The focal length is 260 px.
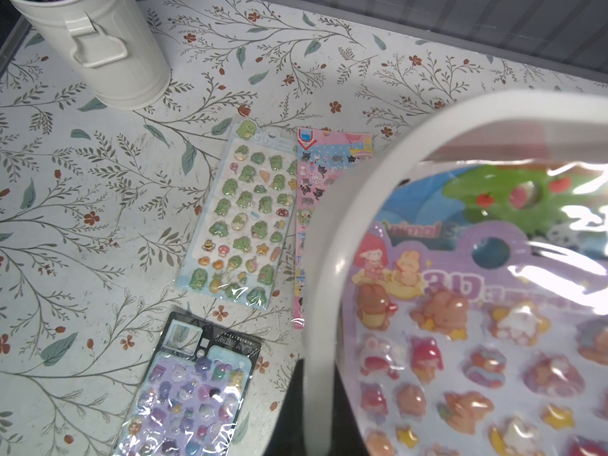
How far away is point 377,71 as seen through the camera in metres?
0.352

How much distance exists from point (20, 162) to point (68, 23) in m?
0.161

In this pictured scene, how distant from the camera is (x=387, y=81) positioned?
0.348 meters

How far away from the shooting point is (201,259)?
0.270 m

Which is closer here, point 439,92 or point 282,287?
point 282,287

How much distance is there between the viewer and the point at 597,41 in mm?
369

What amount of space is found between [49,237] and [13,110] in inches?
6.13

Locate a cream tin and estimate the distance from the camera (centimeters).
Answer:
(107, 51), 24.6 centimeters

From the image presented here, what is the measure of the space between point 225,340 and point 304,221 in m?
0.139

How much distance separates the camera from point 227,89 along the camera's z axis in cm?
32.9

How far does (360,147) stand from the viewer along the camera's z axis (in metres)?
0.317

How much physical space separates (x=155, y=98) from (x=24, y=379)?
0.291m

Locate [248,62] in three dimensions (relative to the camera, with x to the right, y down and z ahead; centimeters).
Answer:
(-7.2, -20.4, 34.1)

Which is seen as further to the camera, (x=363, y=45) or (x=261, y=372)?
(x=363, y=45)

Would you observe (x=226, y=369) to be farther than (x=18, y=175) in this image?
No

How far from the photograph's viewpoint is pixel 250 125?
12.41 inches

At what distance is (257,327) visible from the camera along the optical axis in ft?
0.849

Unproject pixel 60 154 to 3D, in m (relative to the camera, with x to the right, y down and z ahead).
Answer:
(-0.267, -0.076, 0.292)
